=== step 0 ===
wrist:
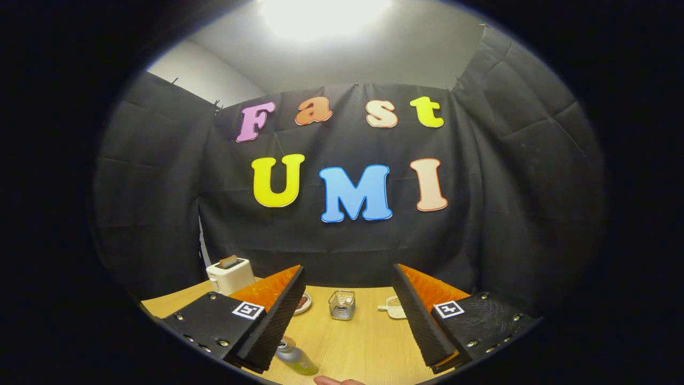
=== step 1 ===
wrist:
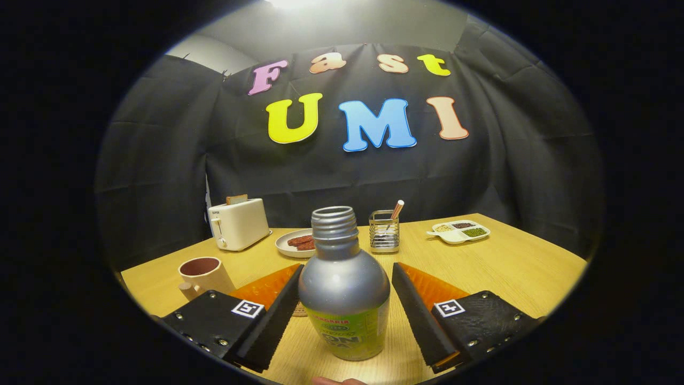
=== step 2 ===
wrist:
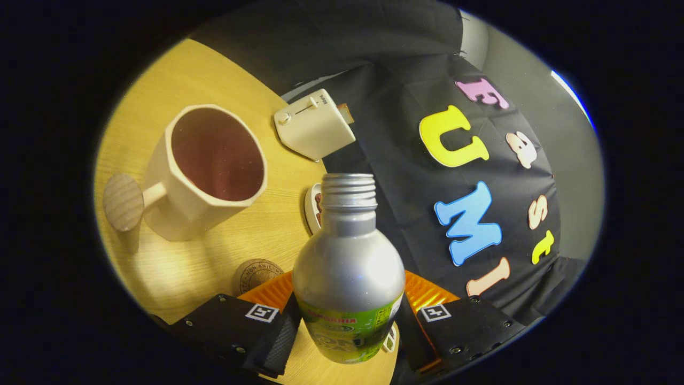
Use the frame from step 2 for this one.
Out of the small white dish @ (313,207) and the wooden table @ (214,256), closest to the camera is the wooden table.
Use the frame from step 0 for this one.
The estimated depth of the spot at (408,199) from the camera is 78.3 cm.
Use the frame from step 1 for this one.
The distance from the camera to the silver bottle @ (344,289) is 9.3 cm.
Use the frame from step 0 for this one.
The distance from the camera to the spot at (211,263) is 86.6 cm.
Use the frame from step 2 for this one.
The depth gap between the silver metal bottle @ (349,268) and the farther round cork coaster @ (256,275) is 7.1 cm.
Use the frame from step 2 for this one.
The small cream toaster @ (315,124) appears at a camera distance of 36.1 cm.
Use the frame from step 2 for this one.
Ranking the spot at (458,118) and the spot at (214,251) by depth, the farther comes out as the spot at (458,118).
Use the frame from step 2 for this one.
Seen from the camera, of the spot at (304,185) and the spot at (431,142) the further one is the spot at (431,142).
